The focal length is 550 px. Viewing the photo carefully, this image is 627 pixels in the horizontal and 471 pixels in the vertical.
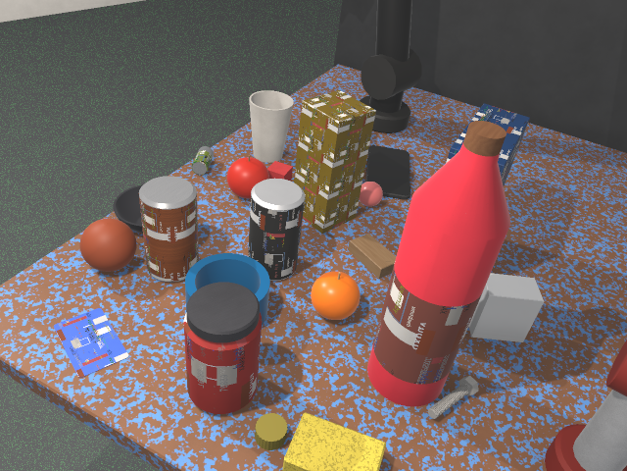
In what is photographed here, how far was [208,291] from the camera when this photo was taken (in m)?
0.52

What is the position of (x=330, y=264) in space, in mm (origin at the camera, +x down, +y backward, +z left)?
(40, -763, -24)

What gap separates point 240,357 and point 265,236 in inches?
7.84

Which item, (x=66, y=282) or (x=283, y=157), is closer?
(x=66, y=282)

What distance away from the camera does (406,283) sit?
20.04 inches

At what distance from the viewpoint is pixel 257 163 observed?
83.7 cm

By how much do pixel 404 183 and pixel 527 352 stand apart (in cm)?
36.3

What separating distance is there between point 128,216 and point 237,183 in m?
0.16

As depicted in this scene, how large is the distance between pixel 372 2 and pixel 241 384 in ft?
3.21

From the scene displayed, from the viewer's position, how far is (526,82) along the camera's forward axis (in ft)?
3.81

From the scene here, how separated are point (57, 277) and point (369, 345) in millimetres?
395

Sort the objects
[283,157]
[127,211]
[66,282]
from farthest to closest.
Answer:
1. [283,157]
2. [127,211]
3. [66,282]

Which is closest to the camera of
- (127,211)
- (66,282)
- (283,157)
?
(66,282)

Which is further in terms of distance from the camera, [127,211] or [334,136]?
[127,211]

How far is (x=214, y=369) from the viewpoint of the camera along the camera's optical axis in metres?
0.51

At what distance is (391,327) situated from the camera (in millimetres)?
549

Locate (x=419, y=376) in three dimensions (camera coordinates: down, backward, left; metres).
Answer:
(0.144, -0.562, -0.109)

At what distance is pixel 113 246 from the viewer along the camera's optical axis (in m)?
0.67

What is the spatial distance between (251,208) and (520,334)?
1.200 feet

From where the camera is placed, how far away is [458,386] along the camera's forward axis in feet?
2.05

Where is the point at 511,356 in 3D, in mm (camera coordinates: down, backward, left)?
(147, -666, -241)

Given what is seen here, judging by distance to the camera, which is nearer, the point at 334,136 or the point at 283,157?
the point at 334,136

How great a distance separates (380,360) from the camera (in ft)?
1.91
